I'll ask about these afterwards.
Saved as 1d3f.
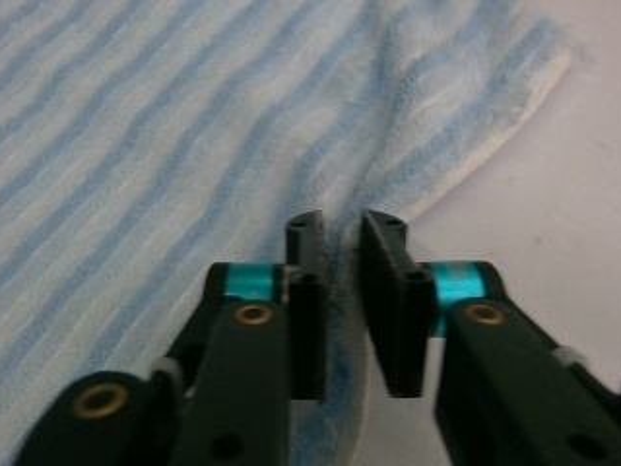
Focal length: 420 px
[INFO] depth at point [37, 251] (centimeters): 11.8
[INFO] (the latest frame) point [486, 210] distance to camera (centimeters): 11.9
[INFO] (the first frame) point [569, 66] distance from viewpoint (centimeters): 13.8
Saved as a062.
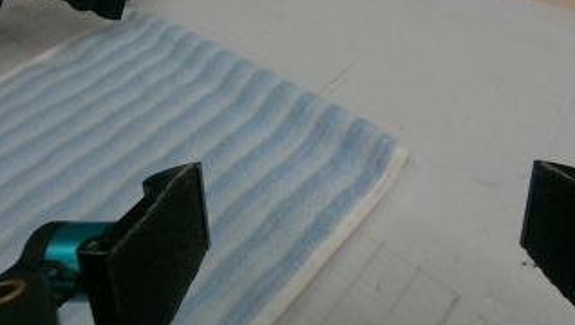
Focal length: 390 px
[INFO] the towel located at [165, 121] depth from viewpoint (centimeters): 25.2
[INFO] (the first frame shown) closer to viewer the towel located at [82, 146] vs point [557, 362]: point [557, 362]
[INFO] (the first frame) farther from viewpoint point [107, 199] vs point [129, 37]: point [129, 37]
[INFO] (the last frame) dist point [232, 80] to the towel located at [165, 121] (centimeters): 5.3
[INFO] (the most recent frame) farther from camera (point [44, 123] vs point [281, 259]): point [44, 123]
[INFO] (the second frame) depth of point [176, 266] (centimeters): 8.6
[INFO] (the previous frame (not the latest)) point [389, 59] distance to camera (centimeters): 14.0
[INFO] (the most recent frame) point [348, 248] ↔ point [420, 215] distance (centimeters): 4.0
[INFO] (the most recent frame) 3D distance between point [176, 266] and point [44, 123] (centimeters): 22.1
